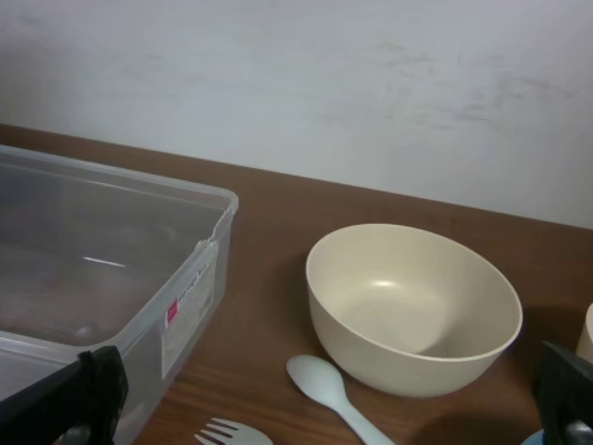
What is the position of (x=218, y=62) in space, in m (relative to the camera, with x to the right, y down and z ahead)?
(-0.114, -0.234, 0.590)

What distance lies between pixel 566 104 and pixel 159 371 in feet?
1.910

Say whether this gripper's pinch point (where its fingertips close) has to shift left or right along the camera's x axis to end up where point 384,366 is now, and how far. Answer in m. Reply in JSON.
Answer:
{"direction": "right", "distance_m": 0.052}

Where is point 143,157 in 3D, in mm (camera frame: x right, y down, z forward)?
(-240, -103, 646)

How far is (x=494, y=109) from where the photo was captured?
1.776 feet

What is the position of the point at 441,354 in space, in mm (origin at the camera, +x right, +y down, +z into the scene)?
(121, 110, 328)

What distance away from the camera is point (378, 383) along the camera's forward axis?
0.896ft

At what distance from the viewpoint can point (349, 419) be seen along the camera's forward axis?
26.8 cm

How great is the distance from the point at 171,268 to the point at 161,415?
0.145 m

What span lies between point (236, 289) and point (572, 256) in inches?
17.61

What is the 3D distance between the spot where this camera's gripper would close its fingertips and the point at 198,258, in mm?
176

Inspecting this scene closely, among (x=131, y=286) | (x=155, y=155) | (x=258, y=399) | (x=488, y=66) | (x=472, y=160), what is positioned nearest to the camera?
(x=258, y=399)

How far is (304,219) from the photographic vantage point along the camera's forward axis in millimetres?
526

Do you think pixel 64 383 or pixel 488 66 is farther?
pixel 488 66

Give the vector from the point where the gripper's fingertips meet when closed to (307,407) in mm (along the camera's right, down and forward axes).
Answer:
(2, 94, 184)

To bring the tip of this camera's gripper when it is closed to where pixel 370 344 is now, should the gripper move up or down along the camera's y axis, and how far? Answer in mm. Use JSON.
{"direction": "down", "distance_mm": 43}

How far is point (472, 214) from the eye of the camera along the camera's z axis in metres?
0.592

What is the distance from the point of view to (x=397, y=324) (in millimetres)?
356

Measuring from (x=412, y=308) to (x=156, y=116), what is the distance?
1.635ft

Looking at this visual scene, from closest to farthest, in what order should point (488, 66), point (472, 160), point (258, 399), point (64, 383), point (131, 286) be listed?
point (64, 383) < point (258, 399) < point (131, 286) < point (488, 66) < point (472, 160)

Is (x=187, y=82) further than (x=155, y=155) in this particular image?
No

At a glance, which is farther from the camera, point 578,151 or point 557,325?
point 578,151

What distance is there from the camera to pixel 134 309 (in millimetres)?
344

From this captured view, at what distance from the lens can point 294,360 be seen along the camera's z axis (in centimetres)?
30.9

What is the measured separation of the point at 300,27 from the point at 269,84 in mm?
90

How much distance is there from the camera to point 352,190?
0.617 metres

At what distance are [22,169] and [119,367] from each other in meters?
0.344
